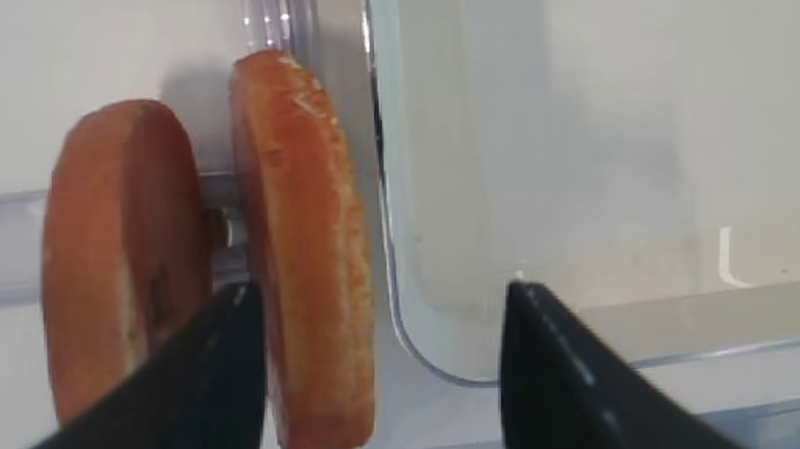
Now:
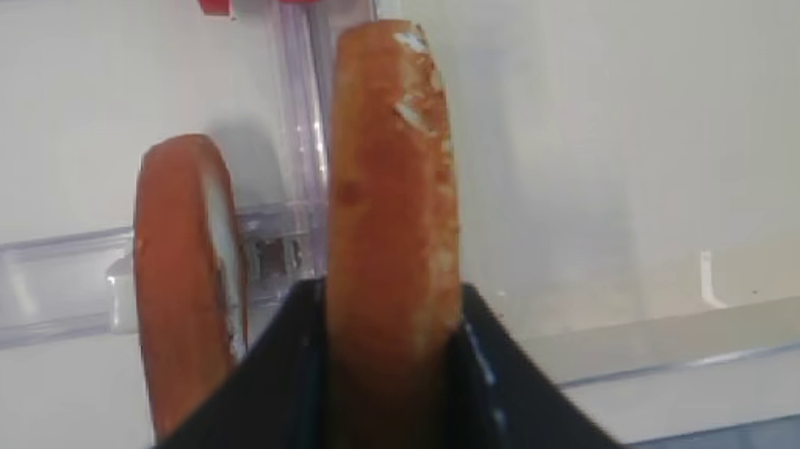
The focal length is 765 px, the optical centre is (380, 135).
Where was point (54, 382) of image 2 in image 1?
[2, 349]
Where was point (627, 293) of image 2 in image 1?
[638, 269]
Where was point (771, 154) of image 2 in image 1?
out of view
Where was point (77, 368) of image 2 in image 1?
[27, 335]
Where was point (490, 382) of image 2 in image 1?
on the gripper
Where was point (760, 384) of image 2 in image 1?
[777, 370]
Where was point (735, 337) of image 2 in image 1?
[754, 320]
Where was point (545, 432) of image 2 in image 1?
on the gripper
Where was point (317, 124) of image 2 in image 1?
hidden
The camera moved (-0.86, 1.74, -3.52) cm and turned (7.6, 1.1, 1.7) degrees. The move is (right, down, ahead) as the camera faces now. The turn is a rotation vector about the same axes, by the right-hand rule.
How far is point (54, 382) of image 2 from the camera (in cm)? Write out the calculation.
In image 1: (2, 349)
Lens distortion: small
Without the rotation = (2, 349) rotated by (-7.6, -1.1, -1.7) degrees = (-27, 478)
Disparity in y = 478 - 382 = 96 px
Pixels from centre = 478 - 135 = 343 px
Depth = (focal length * move down - pixels from centre * move ahead) / disparity = (765 * 1.74 - 343 * (-3.52)) / 96 = (1331.1 - (-1207.36)) / 96 = 2538.46 / 96 = 26.4 cm
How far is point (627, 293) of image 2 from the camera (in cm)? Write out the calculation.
In image 1: (638, 269)
Lens distortion: small
Without the rotation = (638, 269) rotated by (-7.6, -1.1, -1.7) degrees = (635, 368)
Disparity in y = 368 - 293 = 75 px
Pixels from centre = 368 - 135 = 233 px
Depth = (focal length * move down - pixels from centre * move ahead) / disparity = (765 * 1.74 - 233 * (-3.52)) / 75 = (1331.1 - (-820.16)) / 75 = 2151.26 / 75 = 28.7 cm
